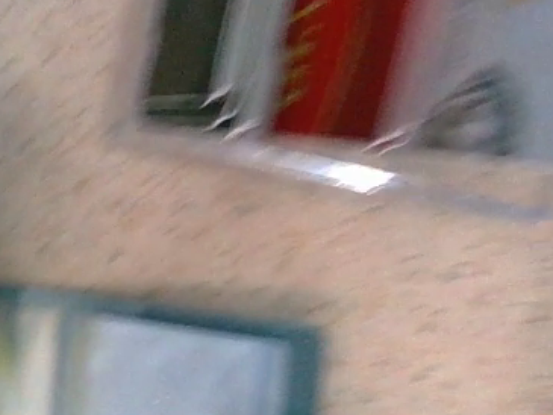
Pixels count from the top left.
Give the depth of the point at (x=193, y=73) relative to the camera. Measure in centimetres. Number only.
15

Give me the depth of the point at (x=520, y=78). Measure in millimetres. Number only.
142

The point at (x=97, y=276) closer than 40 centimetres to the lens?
Yep

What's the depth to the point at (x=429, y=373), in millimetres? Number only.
198

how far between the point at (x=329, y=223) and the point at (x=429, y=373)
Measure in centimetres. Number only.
6

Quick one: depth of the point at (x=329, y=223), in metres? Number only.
0.20

